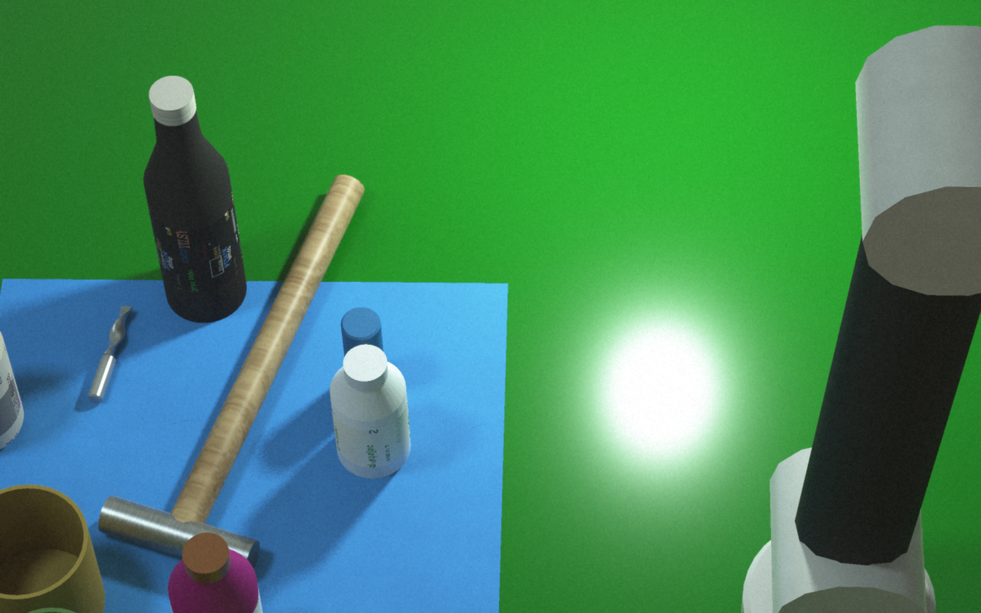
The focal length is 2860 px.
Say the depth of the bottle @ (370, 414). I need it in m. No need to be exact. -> 2.0 m
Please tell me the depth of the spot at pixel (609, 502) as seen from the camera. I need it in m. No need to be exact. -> 2.0 m
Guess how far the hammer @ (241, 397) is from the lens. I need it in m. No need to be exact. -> 2.0 m
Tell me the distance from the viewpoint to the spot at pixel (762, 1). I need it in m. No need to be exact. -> 2.3 m
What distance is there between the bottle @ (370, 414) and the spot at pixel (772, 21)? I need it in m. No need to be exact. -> 0.5 m
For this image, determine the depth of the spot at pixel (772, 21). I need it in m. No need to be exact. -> 2.2 m
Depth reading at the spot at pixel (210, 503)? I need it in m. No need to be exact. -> 2.0 m
